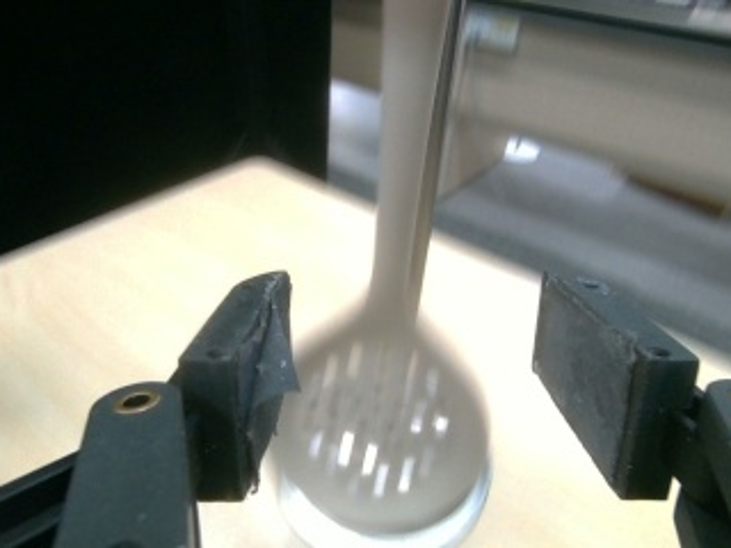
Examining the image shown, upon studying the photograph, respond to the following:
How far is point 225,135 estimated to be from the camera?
147.4 cm

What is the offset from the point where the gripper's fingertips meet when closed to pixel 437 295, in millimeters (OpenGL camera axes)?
(59, -14, -359)

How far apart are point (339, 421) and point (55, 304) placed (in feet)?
0.941

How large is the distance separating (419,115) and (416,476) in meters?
0.227

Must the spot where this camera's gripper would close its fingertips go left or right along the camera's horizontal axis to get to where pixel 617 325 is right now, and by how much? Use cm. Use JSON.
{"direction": "right", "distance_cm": 2.9}

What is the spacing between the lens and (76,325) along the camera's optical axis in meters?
0.425

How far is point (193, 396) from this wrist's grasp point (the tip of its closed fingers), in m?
0.056

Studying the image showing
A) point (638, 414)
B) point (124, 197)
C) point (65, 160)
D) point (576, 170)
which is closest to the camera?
point (638, 414)

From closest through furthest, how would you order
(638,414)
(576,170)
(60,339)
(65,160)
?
1. (638,414)
2. (60,339)
3. (65,160)
4. (576,170)

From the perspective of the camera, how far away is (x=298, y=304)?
17.91 inches

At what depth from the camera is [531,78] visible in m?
1.533

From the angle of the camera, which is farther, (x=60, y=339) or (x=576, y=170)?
(x=576, y=170)

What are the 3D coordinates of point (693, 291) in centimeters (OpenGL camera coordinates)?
(106.4, -5.6, -159.2)

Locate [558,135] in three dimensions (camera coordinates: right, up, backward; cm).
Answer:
(61.6, 44.1, -157.4)

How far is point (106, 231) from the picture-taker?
1.760 ft

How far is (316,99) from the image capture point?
1.438 meters

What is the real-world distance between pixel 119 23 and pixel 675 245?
187.9 centimetres

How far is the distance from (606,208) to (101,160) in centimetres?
179.5

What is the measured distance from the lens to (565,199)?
6.667 ft

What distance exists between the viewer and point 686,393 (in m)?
0.068

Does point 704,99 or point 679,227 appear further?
point 679,227

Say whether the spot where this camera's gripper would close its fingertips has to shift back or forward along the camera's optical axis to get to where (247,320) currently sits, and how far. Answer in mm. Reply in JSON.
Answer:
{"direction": "back", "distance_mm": 33}

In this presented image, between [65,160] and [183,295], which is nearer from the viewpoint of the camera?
[183,295]

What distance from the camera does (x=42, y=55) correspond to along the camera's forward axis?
1.039 metres

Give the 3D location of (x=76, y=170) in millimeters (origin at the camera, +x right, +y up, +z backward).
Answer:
(-702, 253, -1206)

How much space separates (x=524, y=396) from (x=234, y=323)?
0.348 metres

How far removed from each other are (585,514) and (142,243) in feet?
1.530
